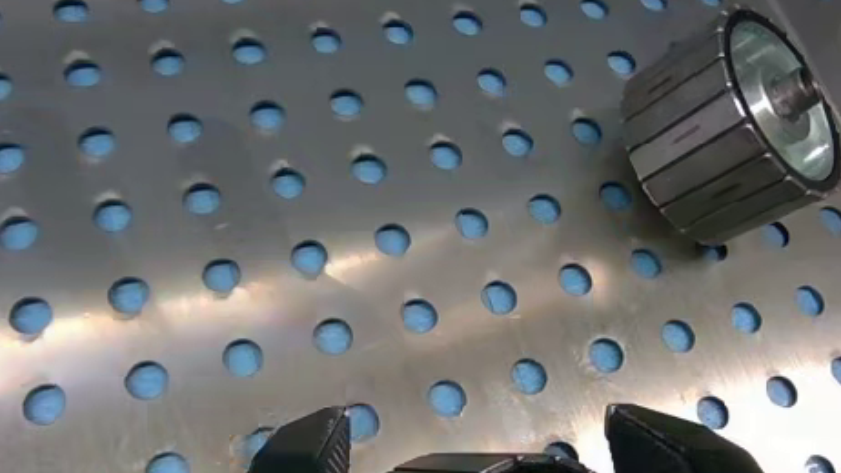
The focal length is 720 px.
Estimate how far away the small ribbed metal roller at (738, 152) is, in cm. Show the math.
Actual span ≈ 4.0 cm
Edges: (683, 42), (771, 218)
Span in pixels = √((771 − 683)² + (218 − 42)²) = 197 px
Depth = focal length × actual span ÷ span in pixels = 720 × 4.0 ÷ 197 = 14.6 cm
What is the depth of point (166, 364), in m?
0.126
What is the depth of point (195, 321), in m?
0.130
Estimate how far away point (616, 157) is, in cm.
16.5
